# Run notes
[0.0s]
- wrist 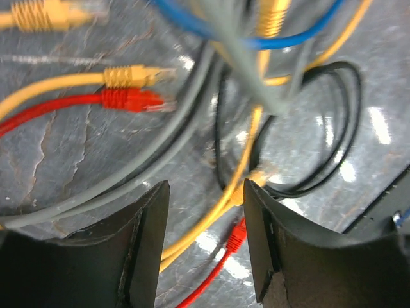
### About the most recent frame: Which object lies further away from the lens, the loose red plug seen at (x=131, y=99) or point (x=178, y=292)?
point (x=178, y=292)

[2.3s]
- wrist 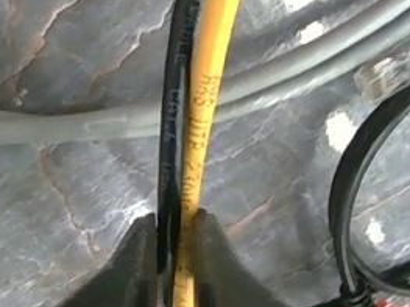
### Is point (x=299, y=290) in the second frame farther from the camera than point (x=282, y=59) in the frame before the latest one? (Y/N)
N

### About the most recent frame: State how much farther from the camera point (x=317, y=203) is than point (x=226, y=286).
approximately 11.6 cm

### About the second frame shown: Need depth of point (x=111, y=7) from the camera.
approximately 15.4 cm

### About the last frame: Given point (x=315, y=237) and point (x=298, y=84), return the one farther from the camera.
point (x=315, y=237)

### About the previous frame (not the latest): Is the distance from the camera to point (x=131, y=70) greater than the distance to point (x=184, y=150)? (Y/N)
N

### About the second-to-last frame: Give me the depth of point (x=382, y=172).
approximately 29.0 cm

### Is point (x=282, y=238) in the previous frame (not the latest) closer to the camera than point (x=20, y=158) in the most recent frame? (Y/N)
Y

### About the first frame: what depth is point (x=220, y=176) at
approximately 20.4 cm

